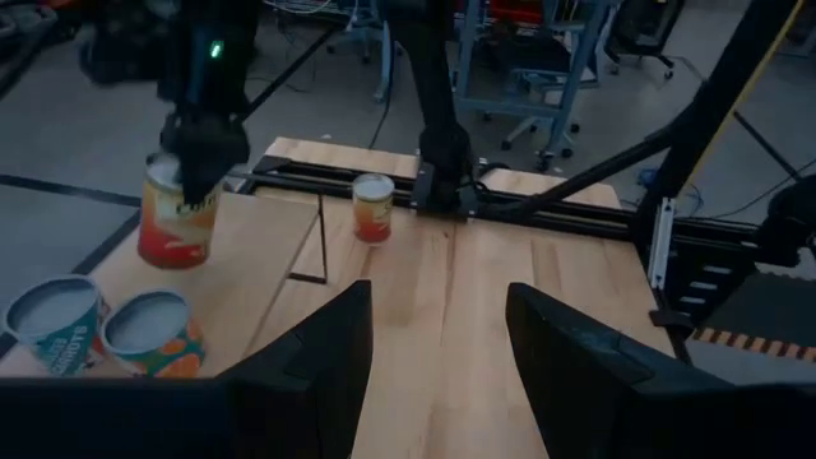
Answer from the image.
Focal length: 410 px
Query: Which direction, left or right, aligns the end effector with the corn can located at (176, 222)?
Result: left
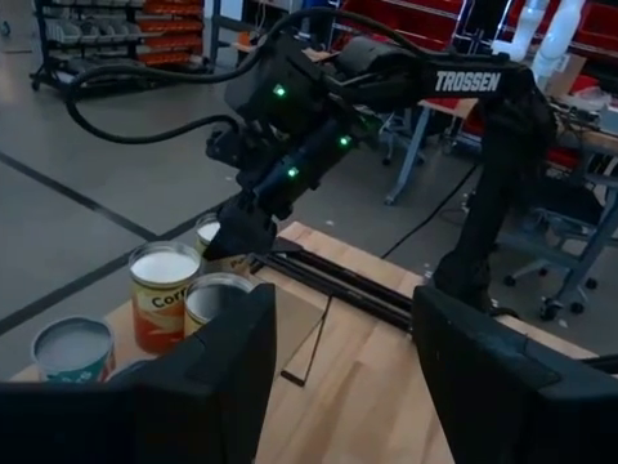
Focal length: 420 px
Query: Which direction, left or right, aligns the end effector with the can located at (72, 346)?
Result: left
